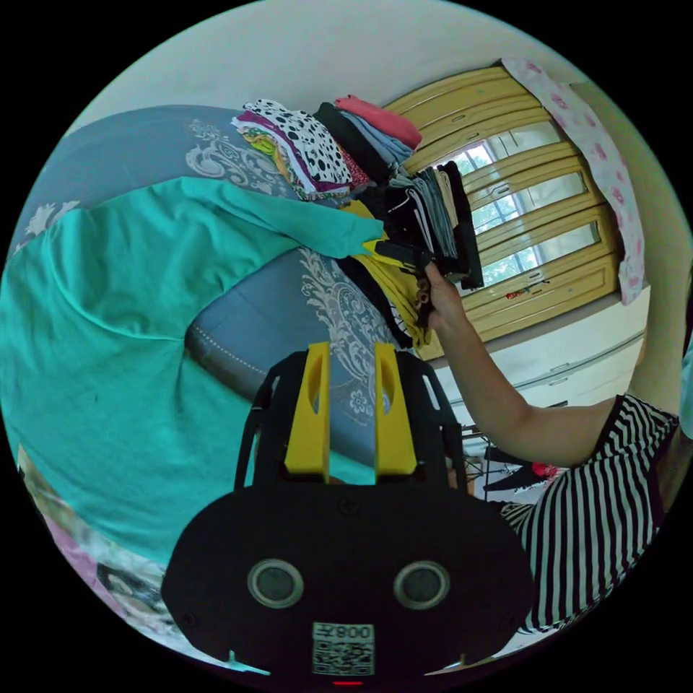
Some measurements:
How far back from the lens is the spot at (x=343, y=332)? Answer: Approx. 479 mm
Where along the depth axis is the spot at (x=221, y=289), counting from the camera? Answer: Approx. 260 mm
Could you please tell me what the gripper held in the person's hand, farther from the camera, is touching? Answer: It is gripping the end of a teal-green garment's sleeve.
Estimate the camera's range to the blue patterned bedspread at (x=289, y=317). Answer: Approx. 357 mm
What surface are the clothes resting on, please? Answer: A bed with a blue-grey patterned cover
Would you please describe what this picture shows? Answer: A fisheye view shows a person in a striped top using hand-held grippers with yellow jaws to handle a teal-green garment on a bed, near piles of folded clothes and a wooden cabinet.
